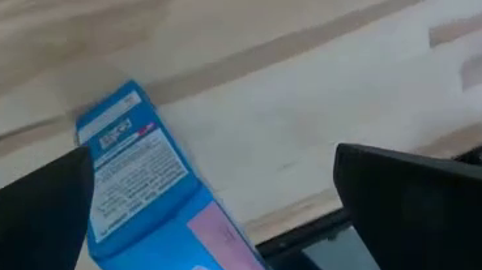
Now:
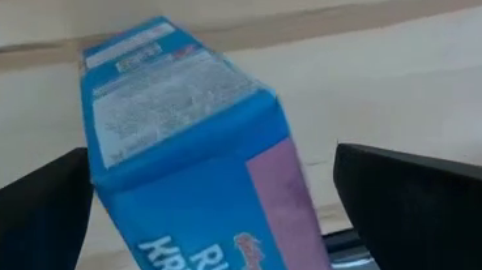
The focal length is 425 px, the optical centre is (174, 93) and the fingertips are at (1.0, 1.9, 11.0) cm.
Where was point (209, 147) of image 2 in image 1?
[161, 219]
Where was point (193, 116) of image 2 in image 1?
[148, 197]
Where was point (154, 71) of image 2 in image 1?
[125, 149]
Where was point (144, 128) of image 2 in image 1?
[118, 208]
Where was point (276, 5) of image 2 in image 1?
[225, 49]
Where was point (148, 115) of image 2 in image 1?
[120, 197]
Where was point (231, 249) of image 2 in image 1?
out of view
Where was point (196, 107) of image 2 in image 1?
[149, 189]
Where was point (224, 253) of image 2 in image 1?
out of view
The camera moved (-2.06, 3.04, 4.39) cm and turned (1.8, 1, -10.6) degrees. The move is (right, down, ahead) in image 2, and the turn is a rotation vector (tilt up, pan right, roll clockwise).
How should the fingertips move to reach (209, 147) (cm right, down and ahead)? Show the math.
Same point in image 1: (161, 219)
Lens distortion: small
With the camera's turn undone = (161, 219) rotated by (-1.8, -1, 10.6) degrees = (129, 228)
Parallax in y = 228 - 147 = 81 px
Pixels from centre = 228 - 93 = 135 px
Depth = (focal length * move down - pixels from centre * move ahead) / parallax = (425 * 3.04 - 135 * 4.39) / 81 = (1292 - 592.65) / 81 = 699.35 / 81 = 8.6 cm
Right of the camera = (x - centre x) * depth / focal length = (209 - 174) * 8.6 / 425 = 0.7 cm
Down from the camera = (y - centre y) * depth / focal length = (147 - 93) * 8.6 / 425 = 1.1 cm
Offset = (right, down, depth) - fingertips = (0.7, 1.1, 8.6) - (1.0, 1.9, 11.0) = (-0.3, -0.8, -2.4) cm
Between the fingers? maybe
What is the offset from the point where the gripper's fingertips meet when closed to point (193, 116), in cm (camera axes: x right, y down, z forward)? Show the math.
Same point in image 1: (148, 197)
Lens distortion: small
With the camera's turn undone = (148, 197) rotated by (-1.8, -1, 10.6) degrees = (120, 204)
Parallax in y = 204 - 116 = 88 px
Pixels from centre = 204 - 93 = 111 px
Depth = (focal length * move down - pixels from centre * move ahead) / parallax = (425 * 3.04 - 111 * 4.39) / 88 = (1292 - 487.29) / 88 = 804.71 / 88 = 9.1 cm
Right of the camera = (x - centre x) * depth / focal length = (193 - 174) * 9.1 / 425 = 0.4 cm
Down from the camera = (y - centre y) * depth / focal length = (116 - 93) * 9.1 / 425 = 0.5 cm
Offset = (right, down, depth) - fingertips = (0.4, 0.5, 9.1) - (1.0, 1.9, 11.0) = (-0.6, -1.4, -1.9) cm
Between the fingers? no
